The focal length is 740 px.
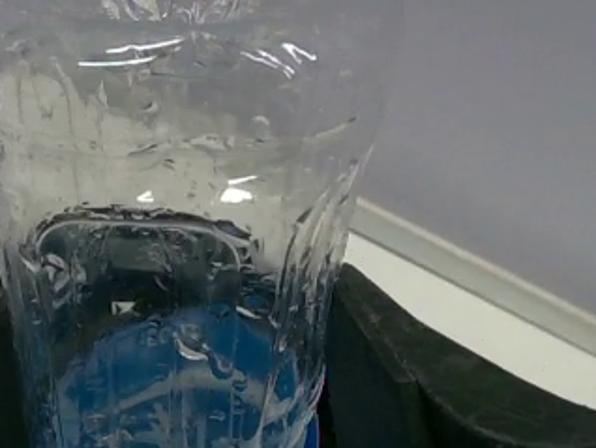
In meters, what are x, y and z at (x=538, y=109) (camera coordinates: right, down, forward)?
(0.159, -0.077, 0.506)

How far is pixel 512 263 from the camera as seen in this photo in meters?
0.626

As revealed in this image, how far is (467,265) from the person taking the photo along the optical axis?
0.628 m

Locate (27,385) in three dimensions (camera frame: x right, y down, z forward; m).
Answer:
(-0.047, 0.028, 0.123)

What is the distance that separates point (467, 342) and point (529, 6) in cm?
26.2

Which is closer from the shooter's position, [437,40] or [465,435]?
[465,435]

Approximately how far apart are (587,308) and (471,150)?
18.3 centimetres

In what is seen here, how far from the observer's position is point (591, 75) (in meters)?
0.474

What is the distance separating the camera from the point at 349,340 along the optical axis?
0.123m

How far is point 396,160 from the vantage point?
585 millimetres

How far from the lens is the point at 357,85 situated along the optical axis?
529 millimetres

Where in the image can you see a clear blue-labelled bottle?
(167, 209)

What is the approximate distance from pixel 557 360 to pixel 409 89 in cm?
25.1

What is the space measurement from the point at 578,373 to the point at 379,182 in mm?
215

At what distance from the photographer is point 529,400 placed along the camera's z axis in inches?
3.28

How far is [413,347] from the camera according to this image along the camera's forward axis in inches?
3.97
